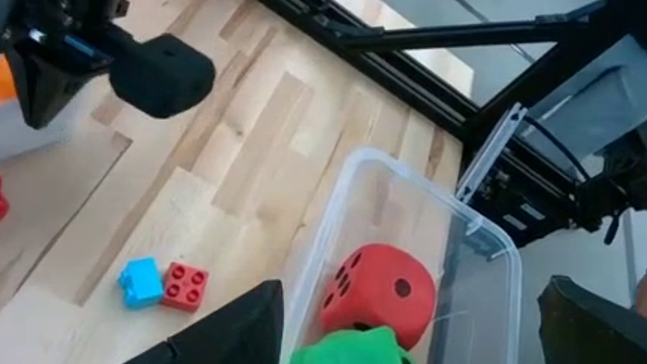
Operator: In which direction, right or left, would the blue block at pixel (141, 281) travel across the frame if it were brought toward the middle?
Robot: Right.
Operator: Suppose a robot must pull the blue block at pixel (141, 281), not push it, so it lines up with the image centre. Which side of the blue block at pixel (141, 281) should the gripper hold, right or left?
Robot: Right.
